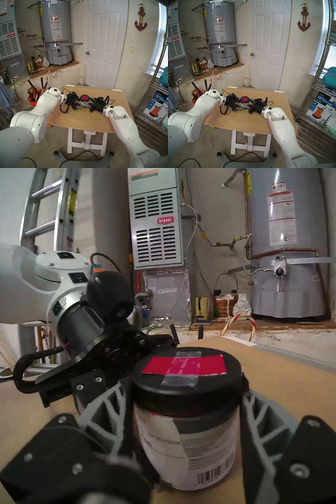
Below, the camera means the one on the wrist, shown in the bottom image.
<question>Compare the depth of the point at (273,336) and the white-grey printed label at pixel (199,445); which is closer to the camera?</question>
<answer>The white-grey printed label at pixel (199,445)</answer>
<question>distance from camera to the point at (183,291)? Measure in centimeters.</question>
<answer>141.9 cm</answer>
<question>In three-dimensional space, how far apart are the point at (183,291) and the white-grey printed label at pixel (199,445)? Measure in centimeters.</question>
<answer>138.8 cm</answer>
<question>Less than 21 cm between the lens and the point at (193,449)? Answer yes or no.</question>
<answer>Yes</answer>
